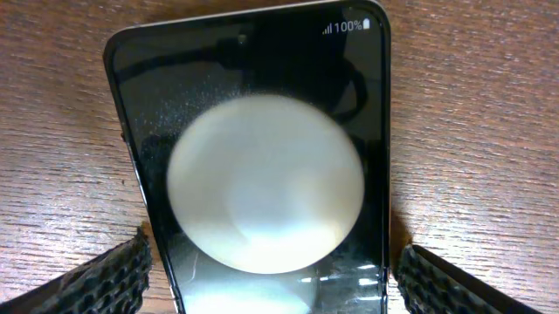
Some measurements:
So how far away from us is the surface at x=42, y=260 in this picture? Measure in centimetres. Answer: 10.1 centimetres
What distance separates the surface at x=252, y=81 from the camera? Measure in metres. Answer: 0.077 metres
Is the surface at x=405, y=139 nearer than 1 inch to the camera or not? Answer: no
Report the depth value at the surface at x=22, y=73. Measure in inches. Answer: 3.2 inches
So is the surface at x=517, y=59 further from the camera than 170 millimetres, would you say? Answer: no
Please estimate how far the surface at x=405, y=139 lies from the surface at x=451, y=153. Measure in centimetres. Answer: 1.6 centimetres
